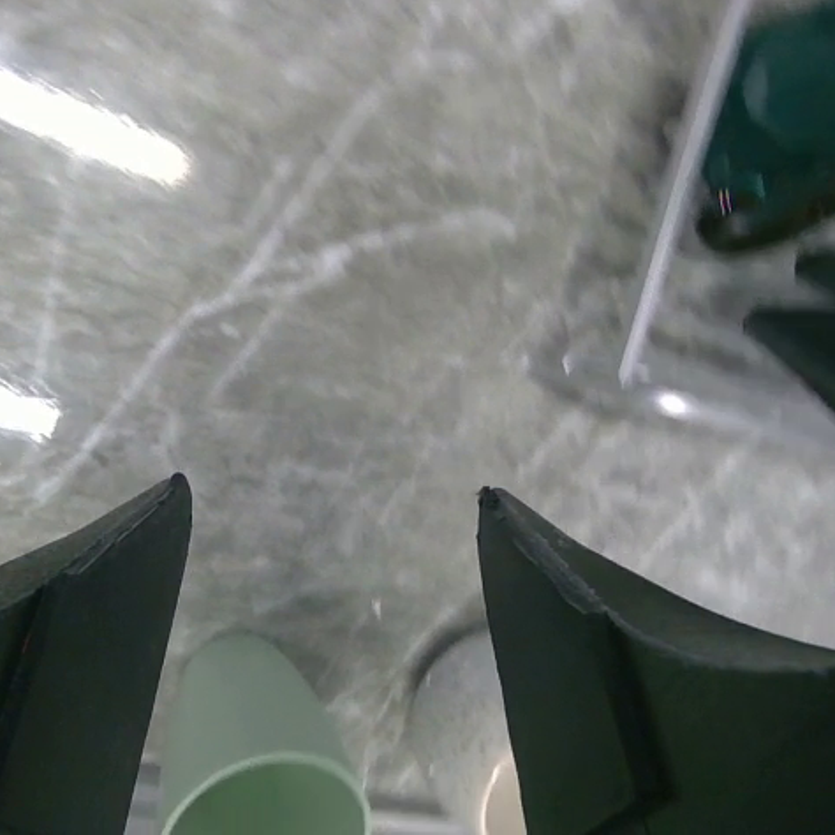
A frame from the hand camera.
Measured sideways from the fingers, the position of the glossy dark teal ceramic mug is 0.17 m to the right.
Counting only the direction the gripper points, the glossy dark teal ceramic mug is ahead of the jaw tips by 0.16 m.
